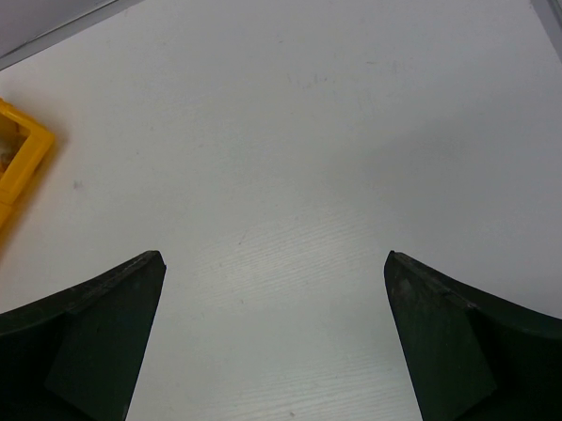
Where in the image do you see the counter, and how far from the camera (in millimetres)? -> (x=294, y=152), 445 millimeters
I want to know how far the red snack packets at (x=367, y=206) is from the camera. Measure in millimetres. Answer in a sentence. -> I can't spot any red snack packets.
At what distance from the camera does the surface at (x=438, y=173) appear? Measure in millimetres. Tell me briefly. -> Somewhere near 397 millimeters.
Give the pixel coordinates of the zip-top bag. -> This photo doesn't show any zip-top bag.
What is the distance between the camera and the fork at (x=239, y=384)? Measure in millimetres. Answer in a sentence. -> I don't see a fork.
